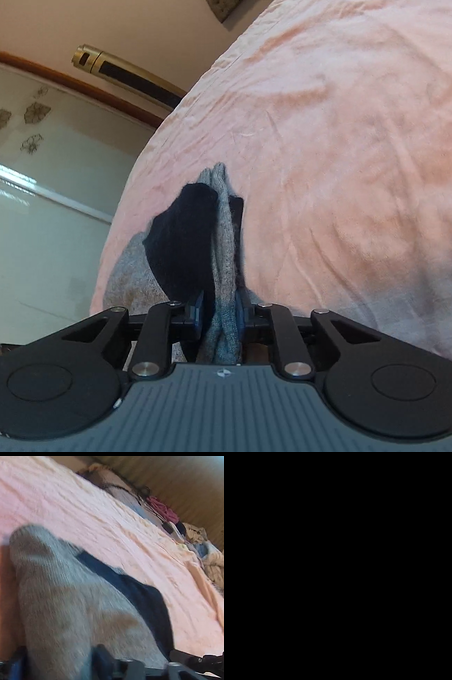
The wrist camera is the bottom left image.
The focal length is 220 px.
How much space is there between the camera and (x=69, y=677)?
0.341 ft

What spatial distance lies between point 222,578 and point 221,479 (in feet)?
2.754

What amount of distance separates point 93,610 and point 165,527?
3.829 feet

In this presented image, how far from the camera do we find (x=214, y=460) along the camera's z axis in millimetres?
1446

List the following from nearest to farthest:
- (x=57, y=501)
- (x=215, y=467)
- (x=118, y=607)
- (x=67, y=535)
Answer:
(x=118, y=607) → (x=67, y=535) → (x=57, y=501) → (x=215, y=467)

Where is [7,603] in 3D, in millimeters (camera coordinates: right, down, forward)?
(-83, 27, 158)

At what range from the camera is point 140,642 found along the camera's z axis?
0.518 ft

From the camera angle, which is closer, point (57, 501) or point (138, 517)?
point (57, 501)

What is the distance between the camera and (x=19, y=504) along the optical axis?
0.272 m

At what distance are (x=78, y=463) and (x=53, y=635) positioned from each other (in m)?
1.353

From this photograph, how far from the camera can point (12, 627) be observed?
0.147 m

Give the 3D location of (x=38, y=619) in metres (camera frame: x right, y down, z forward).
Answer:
(-0.045, 0.031, 0.125)

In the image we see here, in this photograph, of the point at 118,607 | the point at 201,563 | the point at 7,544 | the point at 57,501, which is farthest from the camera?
the point at 201,563

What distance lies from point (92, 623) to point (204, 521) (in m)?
1.992

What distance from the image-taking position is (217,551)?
131.6cm

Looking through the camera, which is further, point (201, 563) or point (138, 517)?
point (201, 563)

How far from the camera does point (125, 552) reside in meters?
0.412

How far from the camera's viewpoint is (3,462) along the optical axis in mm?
333

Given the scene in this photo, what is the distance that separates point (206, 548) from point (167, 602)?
3.711ft

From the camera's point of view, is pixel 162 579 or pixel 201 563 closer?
pixel 162 579

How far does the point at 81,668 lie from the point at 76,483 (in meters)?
0.486

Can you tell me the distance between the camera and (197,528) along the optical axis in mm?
1765

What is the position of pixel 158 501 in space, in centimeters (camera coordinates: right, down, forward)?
(36.9, -50.8, 158.5)
